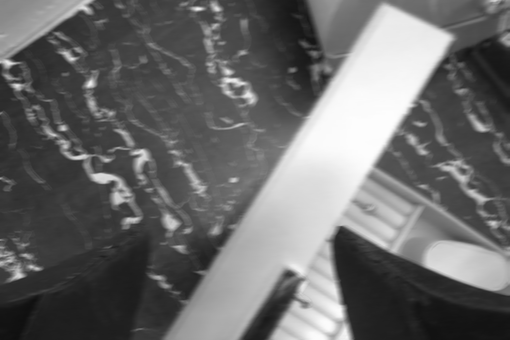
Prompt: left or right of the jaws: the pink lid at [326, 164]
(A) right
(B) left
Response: (A) right

